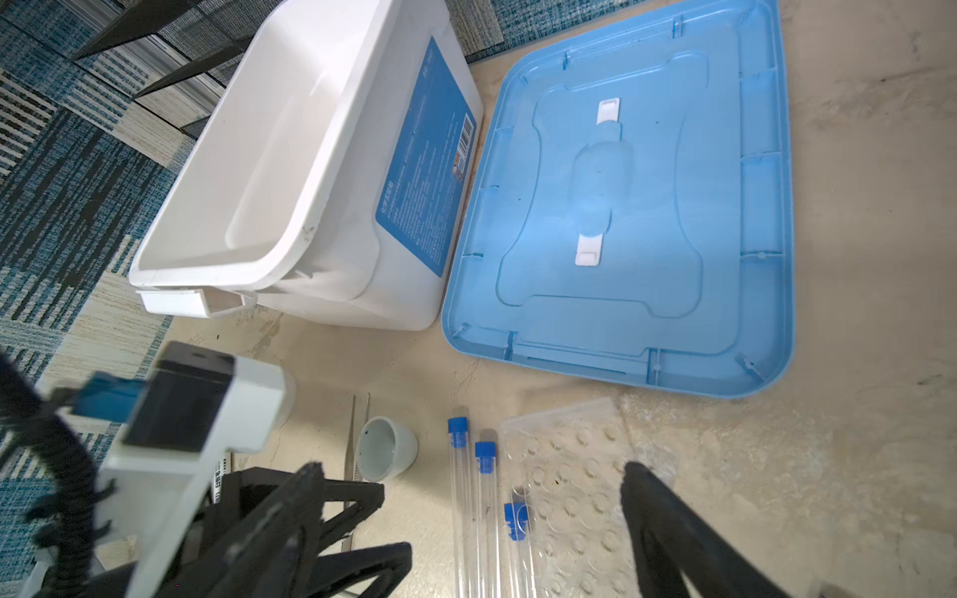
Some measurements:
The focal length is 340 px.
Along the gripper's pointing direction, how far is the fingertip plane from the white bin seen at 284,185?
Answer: 343mm
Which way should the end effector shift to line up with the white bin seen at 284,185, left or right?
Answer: left
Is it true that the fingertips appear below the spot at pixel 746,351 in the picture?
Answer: yep
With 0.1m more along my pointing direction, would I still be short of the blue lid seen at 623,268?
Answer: yep
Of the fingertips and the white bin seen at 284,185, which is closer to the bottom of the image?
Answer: the fingertips
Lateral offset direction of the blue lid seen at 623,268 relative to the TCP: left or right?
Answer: right
